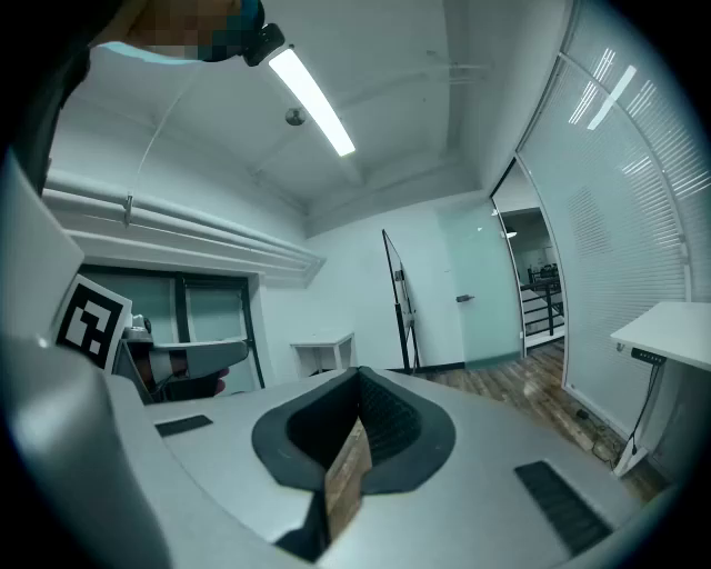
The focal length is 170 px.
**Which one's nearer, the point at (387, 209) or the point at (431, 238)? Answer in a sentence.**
The point at (431, 238) is closer to the camera.

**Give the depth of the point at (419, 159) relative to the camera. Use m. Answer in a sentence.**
It's about 2.4 m away.

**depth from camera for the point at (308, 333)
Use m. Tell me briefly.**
2.8 m, roughly.

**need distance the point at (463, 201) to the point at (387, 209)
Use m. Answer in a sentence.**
It comes to 1.2 m.

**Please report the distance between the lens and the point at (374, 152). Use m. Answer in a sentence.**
The camera is 2.3 m from the point at (374, 152).

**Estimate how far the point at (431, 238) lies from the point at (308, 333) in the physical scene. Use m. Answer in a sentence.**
I'd say 2.5 m.

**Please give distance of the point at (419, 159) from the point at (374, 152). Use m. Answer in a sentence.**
That's roughly 0.8 m.

